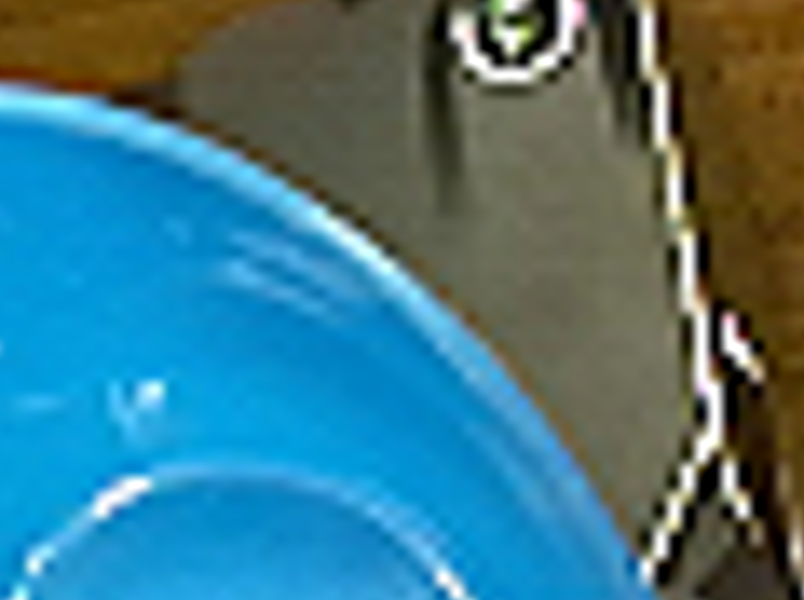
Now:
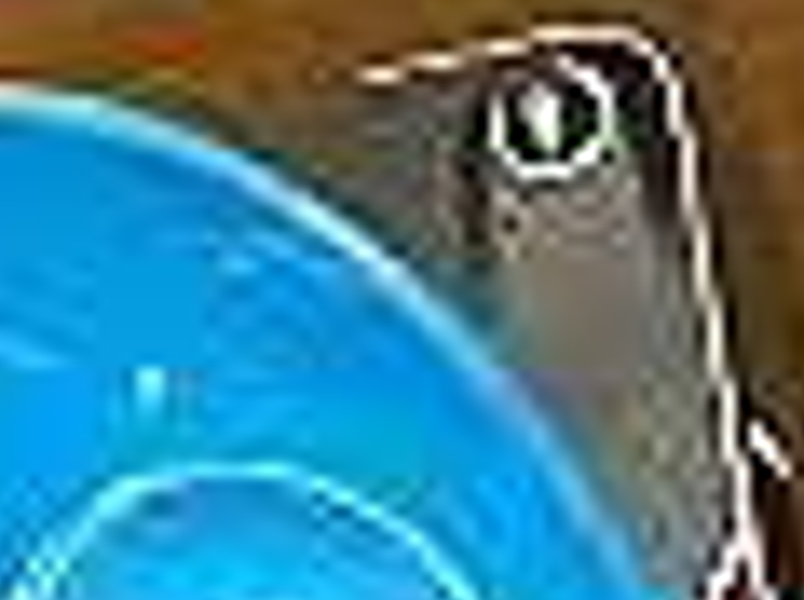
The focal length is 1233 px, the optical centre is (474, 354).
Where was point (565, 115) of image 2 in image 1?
[524, 20]
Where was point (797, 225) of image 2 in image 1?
[769, 135]
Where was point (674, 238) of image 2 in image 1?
[645, 144]
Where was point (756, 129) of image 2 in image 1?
[728, 41]
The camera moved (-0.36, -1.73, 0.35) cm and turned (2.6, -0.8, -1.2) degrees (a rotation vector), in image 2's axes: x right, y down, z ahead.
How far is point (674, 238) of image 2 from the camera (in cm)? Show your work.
Same point in image 1: (645, 144)
Lens distortion: small
With the camera's turn undone = (645, 144) rotated by (-2.6, 0.8, 1.2) degrees = (665, 205)
Shift in y = 205 - 238 = -33 px
Pixels from centre = 205 - 354 = -149 px
Depth = (focal length * move down - pixels from centre * move ahead) / shift = (1233 * (-1.73) - (-149) * 0.35) / (-33) = (-2133.09 - (-52.15)) / (-33) = -2080.94 / (-33) = 63.1 cm
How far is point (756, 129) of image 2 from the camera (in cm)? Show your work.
Same point in image 1: (728, 41)
Lens distortion: small
With the camera's turn undone = (728, 41) rotated by (-2.6, 0.8, 1.2) degrees = (749, 105)
Shift in y = 105 - 129 = -24 px
Pixels from centre = 105 - 354 = -249 px
Depth = (focal length * move down - pixels from centre * move ahead) / shift = (1233 * (-1.73) - (-249) * 0.35) / (-24) = (-2133.09 - (-87.15)) / (-24) = -2045.94 / (-24) = 85.2 cm
